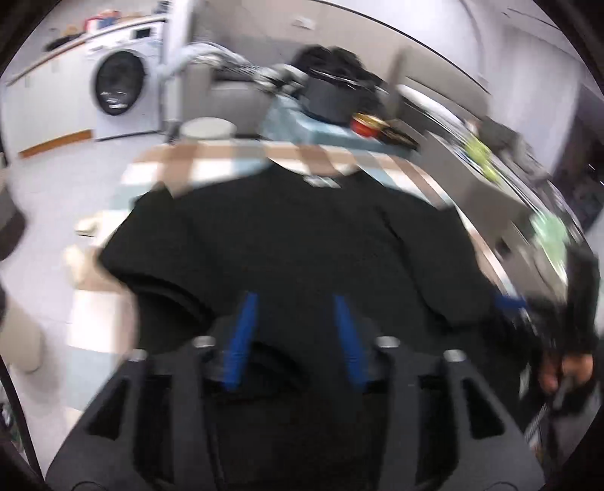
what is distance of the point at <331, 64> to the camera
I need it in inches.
58.3in or so.
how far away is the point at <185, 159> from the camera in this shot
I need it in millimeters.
Roughly 459mm from the viewpoint.
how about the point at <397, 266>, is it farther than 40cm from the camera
Nope
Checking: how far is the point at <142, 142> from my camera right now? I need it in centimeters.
Roughly 144.9cm from the viewpoint.
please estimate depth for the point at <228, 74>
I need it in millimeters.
The camera is 1415mm from the point at <228, 74>.
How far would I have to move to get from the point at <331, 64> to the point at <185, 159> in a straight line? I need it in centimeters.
Close to 169.6cm.
